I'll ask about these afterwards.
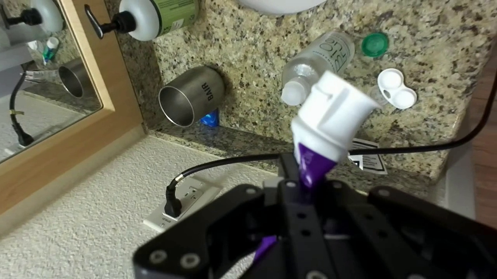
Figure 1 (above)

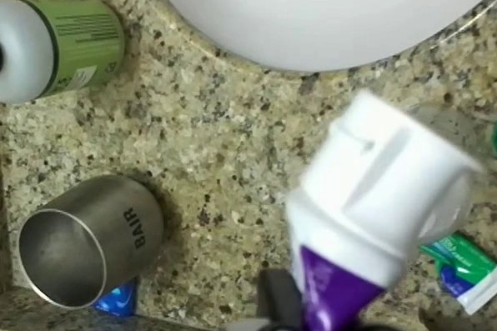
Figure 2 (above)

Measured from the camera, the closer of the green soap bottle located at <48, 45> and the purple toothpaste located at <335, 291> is the purple toothpaste.
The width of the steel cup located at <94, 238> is 0.080 metres.
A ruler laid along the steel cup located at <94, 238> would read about 0.121 metres.
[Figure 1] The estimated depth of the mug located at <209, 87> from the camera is 0.499 metres.
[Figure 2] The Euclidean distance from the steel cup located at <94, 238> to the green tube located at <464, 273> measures 0.257 metres.
